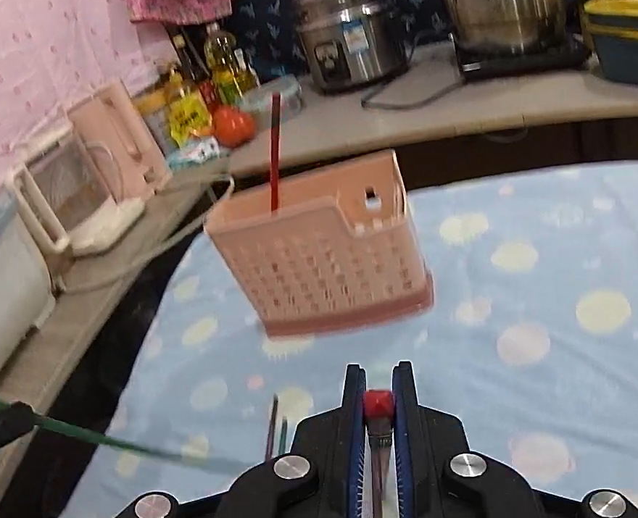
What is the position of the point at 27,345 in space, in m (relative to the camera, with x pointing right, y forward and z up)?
(-0.453, 0.576, -0.127)

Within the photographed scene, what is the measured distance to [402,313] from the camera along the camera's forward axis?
43.7cm

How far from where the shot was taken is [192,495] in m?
0.355

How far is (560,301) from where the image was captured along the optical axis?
14.50 inches

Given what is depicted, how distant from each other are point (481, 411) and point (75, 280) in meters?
0.653

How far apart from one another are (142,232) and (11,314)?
26.6 cm

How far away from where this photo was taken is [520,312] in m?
0.378

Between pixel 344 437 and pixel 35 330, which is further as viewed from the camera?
pixel 35 330

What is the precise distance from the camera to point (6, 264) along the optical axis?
537 mm

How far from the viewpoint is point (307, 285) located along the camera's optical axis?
0.434 meters

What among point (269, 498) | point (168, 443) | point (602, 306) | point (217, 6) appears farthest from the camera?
point (217, 6)

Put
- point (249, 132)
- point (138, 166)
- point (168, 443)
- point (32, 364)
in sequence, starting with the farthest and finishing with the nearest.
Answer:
point (249, 132)
point (138, 166)
point (32, 364)
point (168, 443)

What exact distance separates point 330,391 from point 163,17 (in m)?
1.160

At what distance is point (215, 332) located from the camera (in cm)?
53.3

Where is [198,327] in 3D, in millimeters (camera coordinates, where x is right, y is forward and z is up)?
(-155, 557, -85)

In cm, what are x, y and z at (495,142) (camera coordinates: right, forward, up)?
(32.9, 78.5, 22.4)

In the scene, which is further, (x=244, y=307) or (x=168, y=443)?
(x=244, y=307)

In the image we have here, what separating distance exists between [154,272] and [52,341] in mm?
262

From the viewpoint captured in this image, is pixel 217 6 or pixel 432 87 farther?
pixel 217 6

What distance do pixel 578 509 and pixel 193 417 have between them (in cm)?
43.3

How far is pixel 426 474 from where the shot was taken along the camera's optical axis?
73mm

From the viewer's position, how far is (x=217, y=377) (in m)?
0.470
